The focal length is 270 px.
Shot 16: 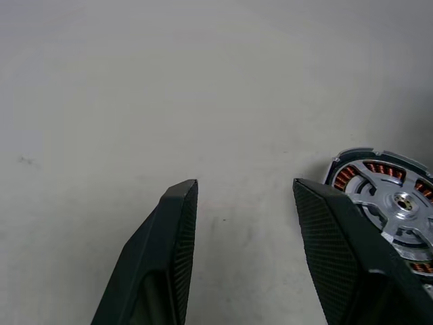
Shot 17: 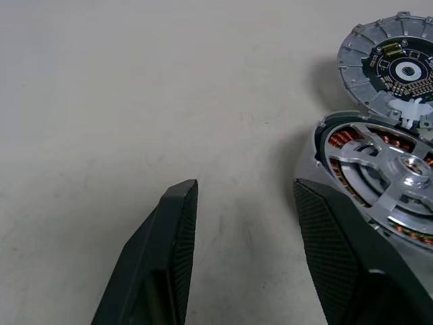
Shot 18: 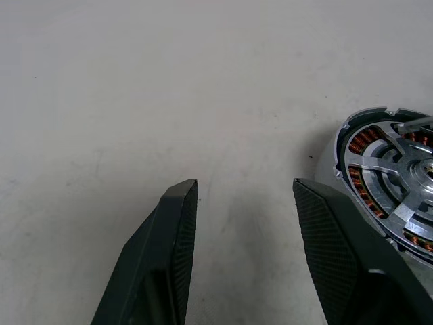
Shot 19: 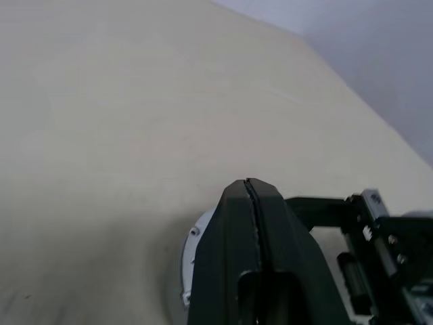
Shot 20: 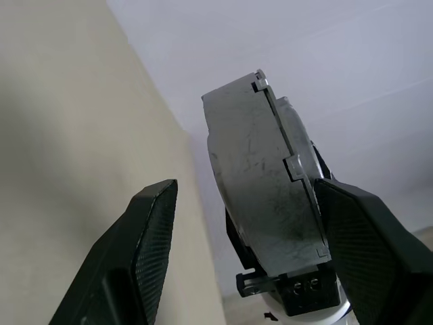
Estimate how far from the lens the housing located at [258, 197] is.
approx. 9.3 cm
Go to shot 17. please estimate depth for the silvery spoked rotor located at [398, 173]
approx. 12.7 cm
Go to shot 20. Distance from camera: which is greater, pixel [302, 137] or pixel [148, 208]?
pixel [302, 137]
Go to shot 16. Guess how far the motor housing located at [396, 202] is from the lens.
approx. 13.3 cm
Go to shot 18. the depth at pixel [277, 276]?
approx. 11.0 cm
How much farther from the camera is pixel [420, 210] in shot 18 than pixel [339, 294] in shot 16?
5.1 cm
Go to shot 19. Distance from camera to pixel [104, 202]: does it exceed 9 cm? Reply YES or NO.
YES
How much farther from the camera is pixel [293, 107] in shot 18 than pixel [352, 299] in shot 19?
3.6 cm
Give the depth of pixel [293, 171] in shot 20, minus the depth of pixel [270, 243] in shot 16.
-4.3 cm
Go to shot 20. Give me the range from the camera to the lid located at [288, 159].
approx. 9.1 cm
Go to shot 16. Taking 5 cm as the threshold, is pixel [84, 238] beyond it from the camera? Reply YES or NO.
YES
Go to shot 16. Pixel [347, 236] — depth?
approx. 6.3 cm
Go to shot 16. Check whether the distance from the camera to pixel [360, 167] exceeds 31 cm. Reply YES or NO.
NO
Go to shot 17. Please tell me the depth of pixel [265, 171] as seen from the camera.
approx. 15.6 cm
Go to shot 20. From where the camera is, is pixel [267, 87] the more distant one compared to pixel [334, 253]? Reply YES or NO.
YES
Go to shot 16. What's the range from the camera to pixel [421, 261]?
approx. 11.6 cm
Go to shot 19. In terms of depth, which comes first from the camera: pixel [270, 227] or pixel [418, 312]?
pixel [270, 227]
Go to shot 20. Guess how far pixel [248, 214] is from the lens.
approx. 9.4 cm
